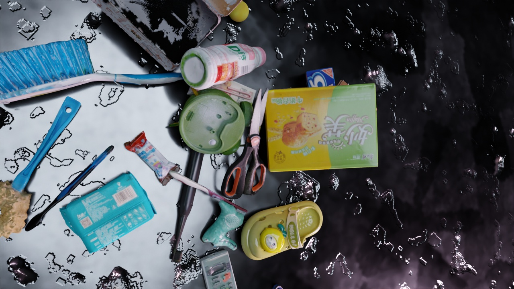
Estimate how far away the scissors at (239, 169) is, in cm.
67.2
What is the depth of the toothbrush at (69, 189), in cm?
62.0
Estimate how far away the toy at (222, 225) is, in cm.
70.5
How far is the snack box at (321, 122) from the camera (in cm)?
71.5
